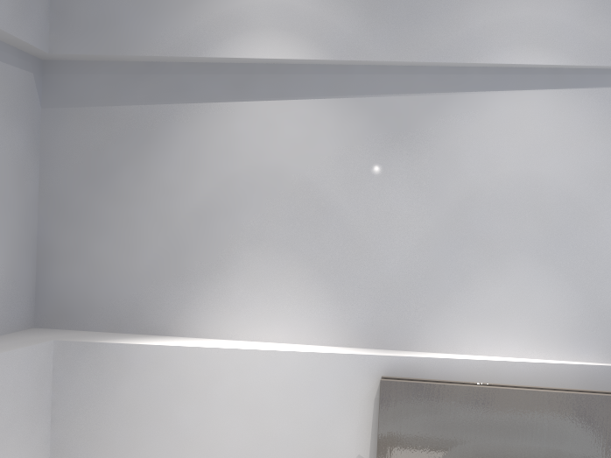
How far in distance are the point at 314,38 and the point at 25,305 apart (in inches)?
61.5

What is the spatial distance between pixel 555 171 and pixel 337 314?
3.26ft

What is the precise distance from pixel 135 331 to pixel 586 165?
188 centimetres

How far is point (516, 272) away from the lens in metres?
2.92

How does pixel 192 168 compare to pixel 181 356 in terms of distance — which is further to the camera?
pixel 192 168

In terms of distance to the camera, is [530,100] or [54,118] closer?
[530,100]

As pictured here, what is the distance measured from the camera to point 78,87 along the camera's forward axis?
3.21m

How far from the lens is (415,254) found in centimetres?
298

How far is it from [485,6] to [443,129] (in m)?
0.47

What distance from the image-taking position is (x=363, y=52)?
2949mm

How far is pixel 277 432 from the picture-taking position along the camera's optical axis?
2.88 m

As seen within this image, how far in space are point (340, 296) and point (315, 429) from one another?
518 millimetres

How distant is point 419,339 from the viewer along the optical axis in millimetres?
2978

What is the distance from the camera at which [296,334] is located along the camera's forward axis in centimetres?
306

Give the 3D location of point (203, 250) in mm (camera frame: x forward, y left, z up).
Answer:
(3117, 408, -88)

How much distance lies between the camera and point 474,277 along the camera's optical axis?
9.68 feet

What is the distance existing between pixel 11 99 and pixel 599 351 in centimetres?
242

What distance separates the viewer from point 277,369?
288cm

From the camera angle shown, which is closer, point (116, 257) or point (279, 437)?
point (279, 437)

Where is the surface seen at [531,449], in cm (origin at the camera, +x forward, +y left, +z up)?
(269, -80, -78)

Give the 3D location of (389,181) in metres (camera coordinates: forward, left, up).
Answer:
(3.00, -0.32, 0.18)
